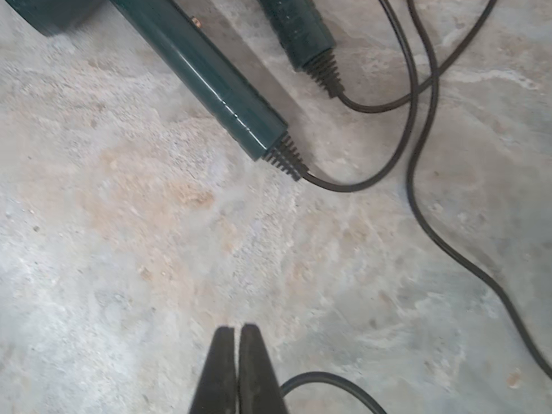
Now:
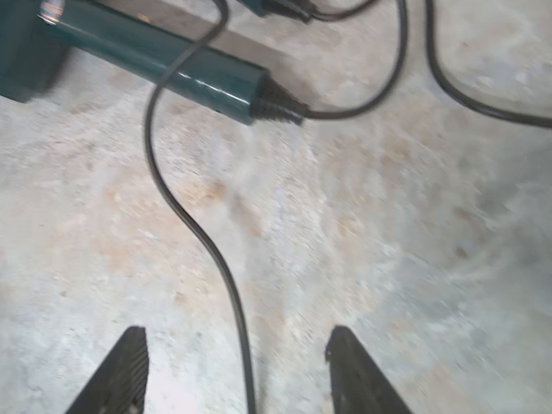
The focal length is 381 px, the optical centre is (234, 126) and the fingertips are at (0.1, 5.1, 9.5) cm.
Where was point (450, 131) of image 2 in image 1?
[400, 233]
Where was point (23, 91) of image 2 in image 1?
[51, 27]
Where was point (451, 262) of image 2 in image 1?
[364, 328]
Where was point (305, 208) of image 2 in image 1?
[274, 244]
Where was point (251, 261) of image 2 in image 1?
[216, 268]
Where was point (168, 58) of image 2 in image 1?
[203, 68]
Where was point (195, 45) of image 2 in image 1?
[234, 72]
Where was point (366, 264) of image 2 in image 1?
[304, 306]
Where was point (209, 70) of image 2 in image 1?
[242, 105]
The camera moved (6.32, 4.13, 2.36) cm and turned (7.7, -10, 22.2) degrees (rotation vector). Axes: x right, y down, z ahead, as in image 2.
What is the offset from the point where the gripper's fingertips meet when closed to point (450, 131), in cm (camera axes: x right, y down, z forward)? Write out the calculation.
In image 1: (400, 233)
Lens distortion: small
With the camera's turn undone = (400, 233) rotated by (-7.7, 10, -22.2) degrees = (538, 208)
Shift in x = 538 - 450 = 88 px
Pixels from centre = 538 - 234 = 304 px
Depth = (focal length * move right - pixels from centre * move ahead) / shift = (381 * 6.32 - 304 * 2.36) / 88 = (2407.92 - 717.44) / 88 = 1690.48 / 88 = 19.2 cm
Right of the camera = (x - centre x) * depth / focal length = (450 - 234) * 19.2 / 381 = 10.9 cm
Down from the camera = (y - centre y) * depth / focal length = (131 - 126) * 19.2 / 381 = 0.3 cm
Offset = (right, down, depth) - fingertips = (10.9, 0.3, 19.2) - (0.1, 5.1, 9.5) = (10.8, -4.8, 9.7) cm
Between the fingers? no
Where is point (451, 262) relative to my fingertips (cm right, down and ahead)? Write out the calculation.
In image 1: (364, 328)
Lens distortion: small, but non-square pixels can throw off triangulation
Depth ~ 18.7 cm
Right of the camera ~ 10.7 cm
Down from the camera ~ 6.2 cm
Offset = (right, down, depth) - fingertips = (10.7, 6.2, 18.7) - (0.1, 5.1, 9.5) = (10.6, 1.1, 9.2) cm
Between the fingers? no
